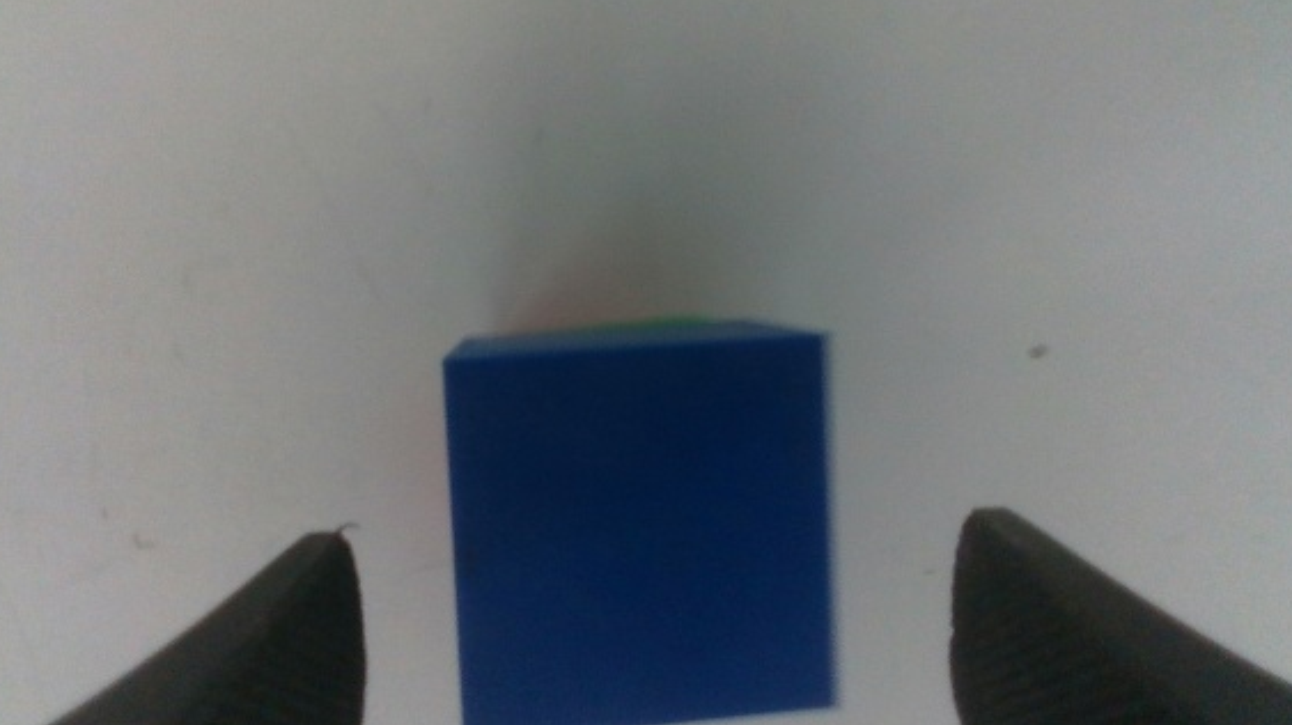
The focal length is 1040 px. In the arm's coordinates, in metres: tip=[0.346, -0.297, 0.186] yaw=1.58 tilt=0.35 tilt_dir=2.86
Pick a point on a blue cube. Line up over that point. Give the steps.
Blue cube: at (639, 430)
Going straight down, the gripper lands at: (641, 523)
Error right in the picture: about 0.000 m
Error up in the picture: about 0.014 m
Picture right, in the arm's axes = (cos(yaw), sin(yaw)) = (cos(1.58), sin(1.58)) = (-0.009, 1.000)
Picture up, in the arm's axes = (-sin(yaw), cos(yaw)) = (-1.000, -0.009)
Move = error right * picture right + error up * picture up = 0.000 * (-0.009, 1.000) + 0.014 * (-1.000, -0.009) = (-0.014, 0.000) m
New position = tip + move = (0.346, -0.297) + (-0.014, 0.000) = (0.332, -0.297) m
Distance to move = sqrt((-0.014)^2 + 0.000^2) = 0.014 m
Lined up to begin with (within 0.02 m)? 0.014 < 0.02, so yes
